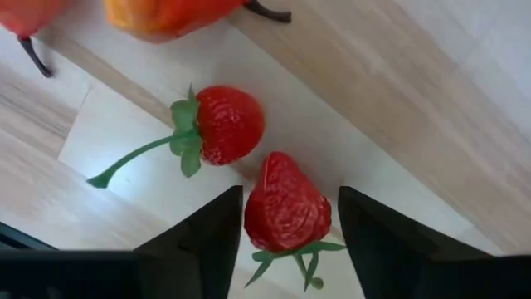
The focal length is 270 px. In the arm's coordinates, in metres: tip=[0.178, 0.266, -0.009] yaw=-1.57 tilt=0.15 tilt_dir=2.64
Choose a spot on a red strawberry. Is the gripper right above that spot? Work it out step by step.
Red strawberry: at (285, 203)
Spot straight below the gripper: (292, 197)
Offset right in the image ≈ -0.002 m
Offset up in the image ≈ 0.011 m (measured in the arm's xy plane; from this camera angle, the point appears below the landing spot)
Image right, in the arm's axes = (cos(yaw), sin(yaw)) = (cos(-1.57), sin(-1.57)) = (0.001, -1.000)
Image up, in the arm's axes = (-sin(yaw), cos(yaw)) = (1.000, 0.001)
Move = offset right · image right + offset up · image up = -0.002 · (0.001, -1.000) + 0.011 · (1.000, 0.001) = (0.011, 0.002) m
New position = tip + move = (0.178, 0.266) + (0.011, 0.002) = (0.189, 0.268) m
Length of the move = √(0.011² + 0.002²) = 0.011 m
Lined up (within 0.02 m)? 0.011 < 0.02, so yes
